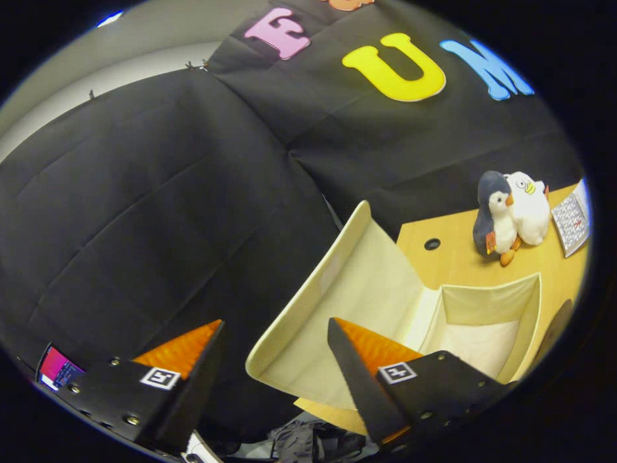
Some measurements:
The point at (236,217) from the table seen at (457,260), distance? 72.7 cm.
What's the as-the-crow-flies distance from the point at (147,362) to the point at (121,196)? 65.5 cm.
please estimate depth for the table seen at (457,260) 51.6 cm.
Is the point at (147,362) more distant from the camera than 3 cm? Reply YES or NO. YES.
the depth at the point at (121,196)? 46.1 cm.
In terms of distance from the camera, by what margin does the point at (305,243) exceed the point at (221,191)? 17.9 cm.
How far back from the lens is the point at (143,372)? 5.0 cm.
Which has the lower depth value, the point at (438,343) or the point at (236,217)? The point at (438,343).
